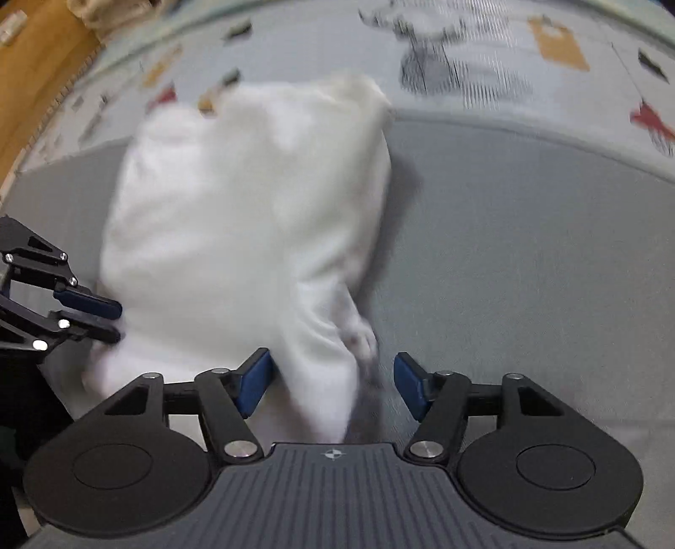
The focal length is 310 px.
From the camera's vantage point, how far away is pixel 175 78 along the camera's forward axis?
0.372 m

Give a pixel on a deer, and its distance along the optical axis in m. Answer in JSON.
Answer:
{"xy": [444, 68], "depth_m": 0.238}

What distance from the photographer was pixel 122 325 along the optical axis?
22.5cm

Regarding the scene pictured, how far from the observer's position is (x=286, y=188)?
0.179m

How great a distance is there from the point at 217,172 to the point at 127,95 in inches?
18.37

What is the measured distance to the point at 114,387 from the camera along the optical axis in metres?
0.191

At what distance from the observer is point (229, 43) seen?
0.362 metres

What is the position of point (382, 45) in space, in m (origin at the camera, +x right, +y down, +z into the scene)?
(0.052, -0.257, 0.268)

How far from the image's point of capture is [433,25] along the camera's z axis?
0.264 meters

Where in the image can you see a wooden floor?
[41, 64]

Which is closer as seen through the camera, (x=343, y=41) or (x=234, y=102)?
(x=234, y=102)

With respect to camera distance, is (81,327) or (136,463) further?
(81,327)

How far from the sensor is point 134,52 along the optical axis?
50.3cm

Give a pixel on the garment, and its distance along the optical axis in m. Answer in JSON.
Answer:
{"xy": [252, 211], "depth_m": 0.187}

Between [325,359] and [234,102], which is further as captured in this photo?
[234,102]

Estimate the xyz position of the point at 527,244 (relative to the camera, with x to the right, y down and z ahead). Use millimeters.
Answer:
(127, -26, 178)

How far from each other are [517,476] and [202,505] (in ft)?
0.187

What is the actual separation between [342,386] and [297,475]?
9.0 cm

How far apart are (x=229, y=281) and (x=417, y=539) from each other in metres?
0.173

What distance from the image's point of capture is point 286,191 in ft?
0.587
